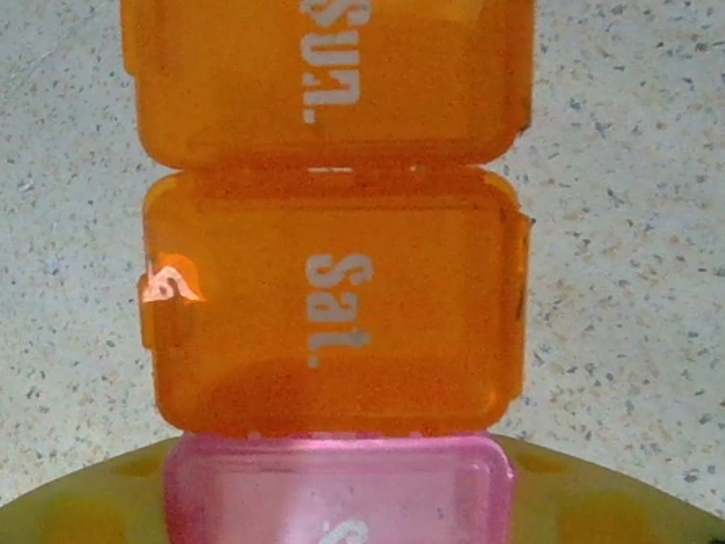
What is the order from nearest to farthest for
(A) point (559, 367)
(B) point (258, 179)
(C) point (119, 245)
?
(B) point (258, 179) → (A) point (559, 367) → (C) point (119, 245)

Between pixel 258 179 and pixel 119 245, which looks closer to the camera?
pixel 258 179

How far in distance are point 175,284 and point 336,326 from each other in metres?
0.02

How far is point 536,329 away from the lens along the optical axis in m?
0.20

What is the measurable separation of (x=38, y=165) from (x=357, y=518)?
28.3 centimetres

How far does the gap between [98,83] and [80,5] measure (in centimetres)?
4.9

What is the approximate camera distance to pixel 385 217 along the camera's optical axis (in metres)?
0.06

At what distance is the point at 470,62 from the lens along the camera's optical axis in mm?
62

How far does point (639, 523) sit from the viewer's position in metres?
0.07

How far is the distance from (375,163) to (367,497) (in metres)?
0.04

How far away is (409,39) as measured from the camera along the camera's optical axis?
6.1 cm

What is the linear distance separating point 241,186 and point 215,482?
0.107 ft

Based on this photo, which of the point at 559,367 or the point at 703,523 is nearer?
the point at 703,523

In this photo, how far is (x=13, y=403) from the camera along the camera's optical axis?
27.6cm

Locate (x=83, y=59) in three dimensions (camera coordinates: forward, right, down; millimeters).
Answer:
(296, -135, -103)

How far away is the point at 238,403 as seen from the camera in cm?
6.8

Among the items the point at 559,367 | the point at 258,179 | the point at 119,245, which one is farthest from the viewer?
the point at 119,245

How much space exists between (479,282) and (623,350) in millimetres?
147

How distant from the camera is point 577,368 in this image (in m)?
0.20

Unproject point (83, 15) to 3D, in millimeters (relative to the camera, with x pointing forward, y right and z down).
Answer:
(301, -138, -127)

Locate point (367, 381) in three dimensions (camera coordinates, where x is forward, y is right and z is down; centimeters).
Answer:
(6.8, 0.0, 1.1)

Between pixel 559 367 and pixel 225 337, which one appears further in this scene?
pixel 559 367

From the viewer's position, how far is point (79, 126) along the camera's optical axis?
289mm
